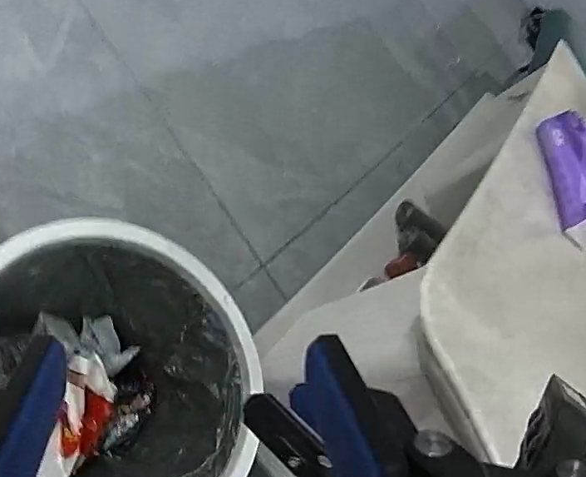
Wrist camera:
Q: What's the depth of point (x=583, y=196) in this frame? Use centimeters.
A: The camera is separated from point (x=583, y=196) by 52.0 cm.
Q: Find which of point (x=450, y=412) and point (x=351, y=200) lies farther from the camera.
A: Of the pair point (x=450, y=412) and point (x=351, y=200), the one farther out is point (x=351, y=200).
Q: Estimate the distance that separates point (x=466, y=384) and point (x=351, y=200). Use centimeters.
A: The distance from point (x=466, y=384) to point (x=351, y=200) is 67.6 cm.
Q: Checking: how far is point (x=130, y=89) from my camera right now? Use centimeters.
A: From where the picture was taken, point (x=130, y=89) is about 72.7 cm away.
